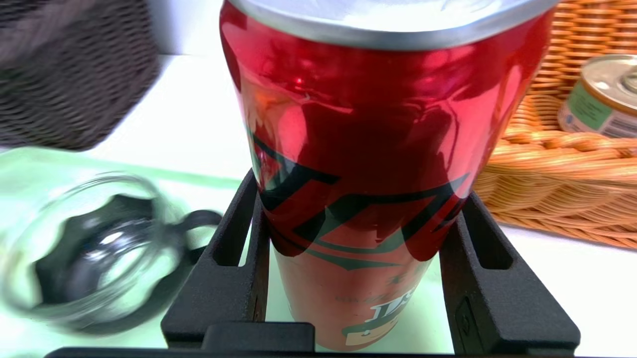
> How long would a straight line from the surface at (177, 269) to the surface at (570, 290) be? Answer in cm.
About 20.8cm, straight-line.
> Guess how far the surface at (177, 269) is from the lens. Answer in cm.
Depth: 16.7cm.
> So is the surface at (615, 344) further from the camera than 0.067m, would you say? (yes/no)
yes
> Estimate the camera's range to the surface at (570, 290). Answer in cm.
It's 17.1cm away.
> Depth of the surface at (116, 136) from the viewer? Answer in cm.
Somewhere near 28.0cm.
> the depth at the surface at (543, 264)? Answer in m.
Depth: 0.181m.
